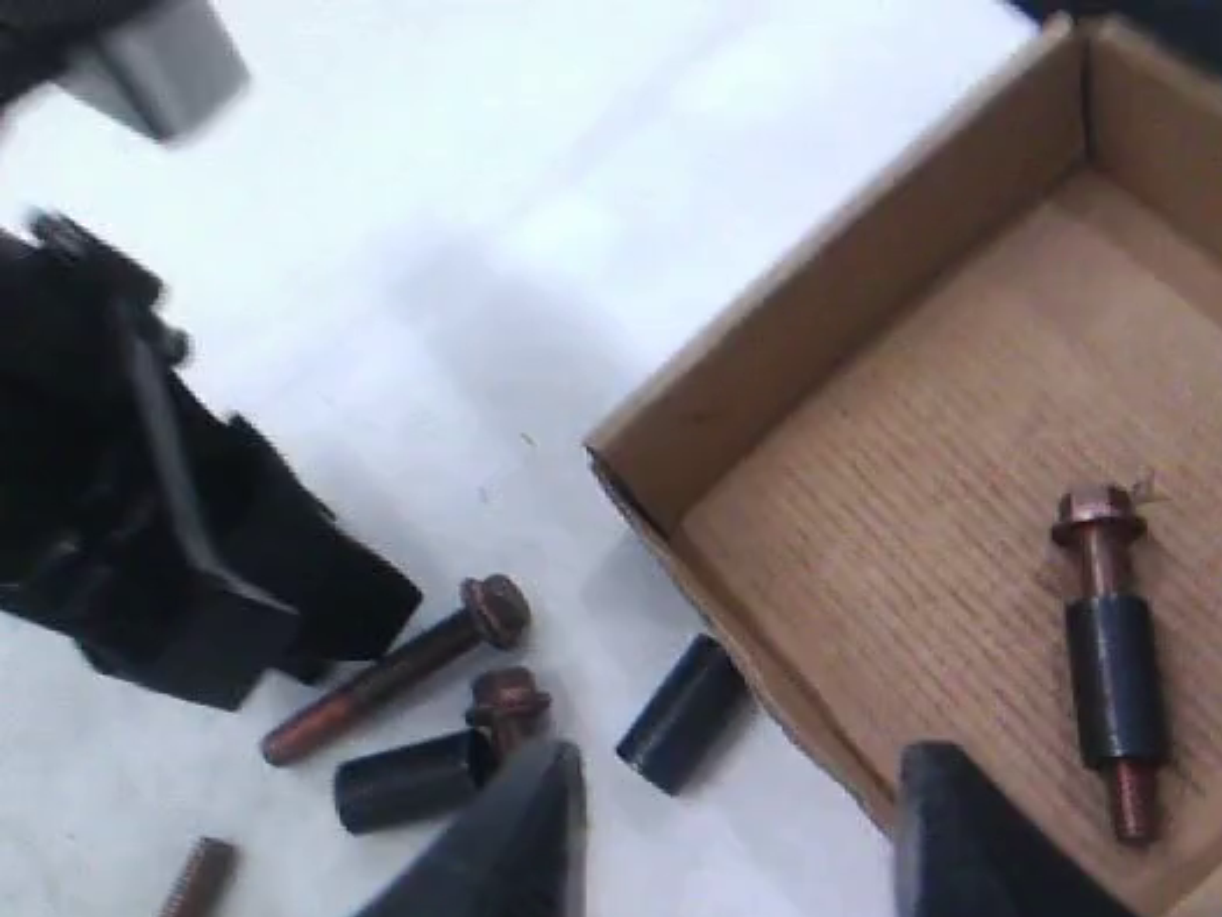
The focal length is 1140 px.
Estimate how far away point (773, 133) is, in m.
0.33
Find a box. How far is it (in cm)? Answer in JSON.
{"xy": [1109, 280], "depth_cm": 29.0}
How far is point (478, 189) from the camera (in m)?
0.35
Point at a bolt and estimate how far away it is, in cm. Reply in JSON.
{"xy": [494, 615], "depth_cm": 28.6}
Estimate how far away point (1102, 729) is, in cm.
24.0
